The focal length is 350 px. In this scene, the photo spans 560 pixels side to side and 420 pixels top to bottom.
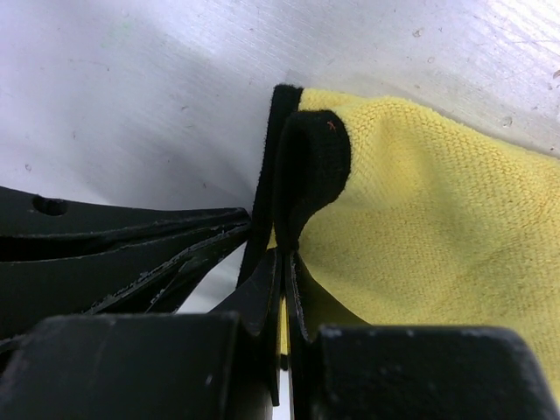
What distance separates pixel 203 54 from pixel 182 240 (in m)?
0.072

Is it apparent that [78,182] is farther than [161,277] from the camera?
Yes

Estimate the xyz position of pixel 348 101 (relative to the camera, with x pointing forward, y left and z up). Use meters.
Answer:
(0.117, -0.021, 0.039)

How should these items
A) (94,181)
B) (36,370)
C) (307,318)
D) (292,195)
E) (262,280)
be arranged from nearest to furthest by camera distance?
(36,370)
(307,318)
(262,280)
(292,195)
(94,181)

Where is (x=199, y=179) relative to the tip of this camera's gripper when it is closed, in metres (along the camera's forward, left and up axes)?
(0.012, 0.040, 0.035)

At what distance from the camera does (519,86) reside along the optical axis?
0.355 feet

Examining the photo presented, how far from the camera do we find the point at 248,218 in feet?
0.511

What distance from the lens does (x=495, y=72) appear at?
108 millimetres

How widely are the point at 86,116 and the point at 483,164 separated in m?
0.169

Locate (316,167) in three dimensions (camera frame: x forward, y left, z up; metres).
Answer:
(0.101, -0.009, 0.014)

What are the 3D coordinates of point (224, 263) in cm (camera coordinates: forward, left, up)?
(18.4, 3.3, -2.6)

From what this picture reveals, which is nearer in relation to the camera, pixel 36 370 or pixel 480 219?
pixel 36 370

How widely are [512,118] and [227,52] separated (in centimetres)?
10.3

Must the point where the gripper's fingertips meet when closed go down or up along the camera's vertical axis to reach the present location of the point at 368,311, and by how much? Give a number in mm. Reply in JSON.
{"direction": "down", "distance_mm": 24}

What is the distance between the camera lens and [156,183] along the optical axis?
170mm

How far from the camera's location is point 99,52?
0.473ft

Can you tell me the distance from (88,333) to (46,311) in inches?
2.41

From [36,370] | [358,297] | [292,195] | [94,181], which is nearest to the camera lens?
[36,370]

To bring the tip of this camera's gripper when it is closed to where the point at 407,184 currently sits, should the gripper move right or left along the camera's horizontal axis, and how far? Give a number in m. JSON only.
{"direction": "right", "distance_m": 0.042}

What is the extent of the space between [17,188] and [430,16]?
0.762 feet

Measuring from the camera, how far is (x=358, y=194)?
4.25 inches

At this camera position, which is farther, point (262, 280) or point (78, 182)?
point (78, 182)

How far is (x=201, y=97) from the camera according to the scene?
0.463ft

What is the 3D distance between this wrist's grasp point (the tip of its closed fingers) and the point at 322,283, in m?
0.021

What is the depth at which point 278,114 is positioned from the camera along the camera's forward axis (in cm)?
12.5

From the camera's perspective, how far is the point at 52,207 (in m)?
0.102

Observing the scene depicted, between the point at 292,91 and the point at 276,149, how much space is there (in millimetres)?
21
